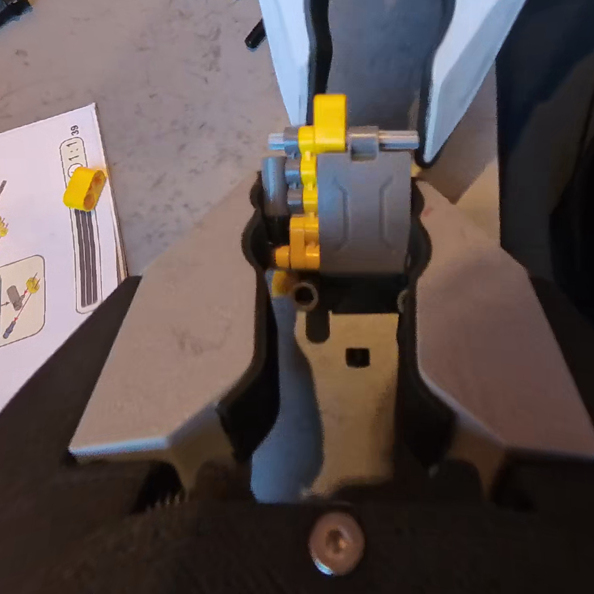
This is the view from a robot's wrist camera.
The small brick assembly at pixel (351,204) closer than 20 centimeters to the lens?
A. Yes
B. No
A
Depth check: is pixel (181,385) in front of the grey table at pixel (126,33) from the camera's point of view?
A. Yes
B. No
A
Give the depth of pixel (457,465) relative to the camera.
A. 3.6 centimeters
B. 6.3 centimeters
B
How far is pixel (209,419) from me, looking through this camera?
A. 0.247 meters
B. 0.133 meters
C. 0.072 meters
C
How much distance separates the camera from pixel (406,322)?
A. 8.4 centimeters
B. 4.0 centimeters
A
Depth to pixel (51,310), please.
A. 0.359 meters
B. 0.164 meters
B
